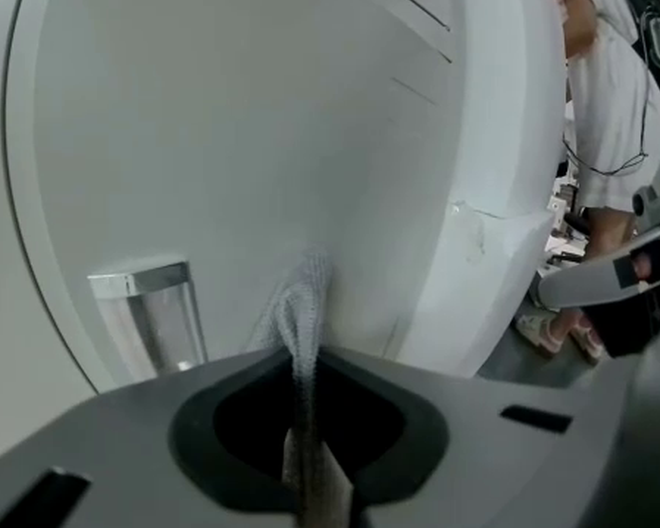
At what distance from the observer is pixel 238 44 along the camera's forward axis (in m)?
0.058

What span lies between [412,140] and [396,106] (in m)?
0.030

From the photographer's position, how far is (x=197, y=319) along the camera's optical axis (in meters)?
0.098

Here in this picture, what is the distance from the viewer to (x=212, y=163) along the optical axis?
0.074 metres

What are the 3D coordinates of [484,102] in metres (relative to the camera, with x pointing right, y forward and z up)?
(0.174, 0.182, 0.168)

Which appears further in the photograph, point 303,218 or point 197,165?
point 303,218

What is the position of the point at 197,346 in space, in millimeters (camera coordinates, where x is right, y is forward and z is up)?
(-69, 104, -46)

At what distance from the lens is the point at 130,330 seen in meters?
0.076

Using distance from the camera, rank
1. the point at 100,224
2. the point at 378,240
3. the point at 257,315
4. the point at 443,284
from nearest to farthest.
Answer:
the point at 100,224 → the point at 257,315 → the point at 378,240 → the point at 443,284

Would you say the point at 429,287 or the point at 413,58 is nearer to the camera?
the point at 413,58

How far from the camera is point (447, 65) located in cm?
13.9

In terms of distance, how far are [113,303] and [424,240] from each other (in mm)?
239

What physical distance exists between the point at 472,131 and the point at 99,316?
0.341 metres

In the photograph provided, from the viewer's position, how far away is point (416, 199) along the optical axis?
0.581 feet

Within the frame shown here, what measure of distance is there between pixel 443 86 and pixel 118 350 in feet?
0.928

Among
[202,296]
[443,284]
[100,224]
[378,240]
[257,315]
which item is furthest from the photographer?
[443,284]

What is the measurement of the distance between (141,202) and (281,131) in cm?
6.6

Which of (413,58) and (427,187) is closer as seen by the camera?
(413,58)

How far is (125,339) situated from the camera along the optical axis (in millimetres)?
76

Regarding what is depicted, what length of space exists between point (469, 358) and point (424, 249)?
5.97 inches

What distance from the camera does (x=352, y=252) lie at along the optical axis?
15.0 centimetres

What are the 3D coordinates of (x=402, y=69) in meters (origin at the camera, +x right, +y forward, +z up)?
(0.051, 0.112, 0.124)

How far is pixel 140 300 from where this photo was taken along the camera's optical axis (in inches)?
2.95
